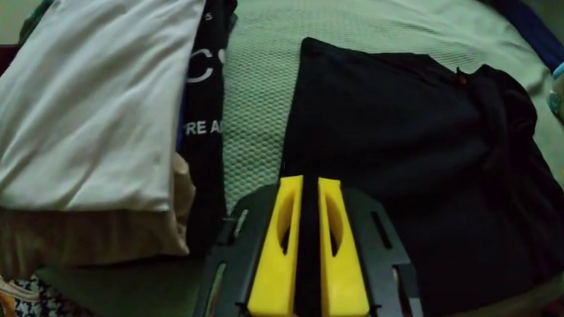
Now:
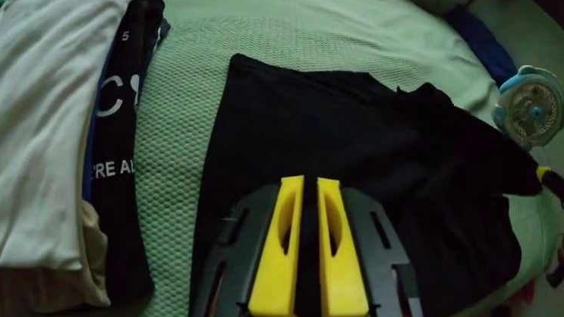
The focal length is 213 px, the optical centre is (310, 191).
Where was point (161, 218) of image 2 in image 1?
[243, 179]
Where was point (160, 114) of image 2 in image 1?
[241, 88]
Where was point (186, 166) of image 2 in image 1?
[269, 132]
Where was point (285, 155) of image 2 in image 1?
[358, 127]
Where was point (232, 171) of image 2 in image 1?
[312, 137]
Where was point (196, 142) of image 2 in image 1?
[278, 112]
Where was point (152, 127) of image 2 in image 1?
[234, 99]
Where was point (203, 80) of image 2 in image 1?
[278, 60]
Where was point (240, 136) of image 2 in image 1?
[318, 108]
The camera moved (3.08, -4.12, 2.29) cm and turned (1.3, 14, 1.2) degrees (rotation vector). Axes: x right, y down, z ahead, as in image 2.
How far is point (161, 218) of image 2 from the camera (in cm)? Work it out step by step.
Match in image 1: (243, 179)
Lens distortion: too large to triangulate
Estimated depth ≈ 22.3 cm
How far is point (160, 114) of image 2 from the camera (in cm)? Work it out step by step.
Match in image 1: (241, 88)
Lens distortion: too large to triangulate
Estimated depth ≈ 24.8 cm
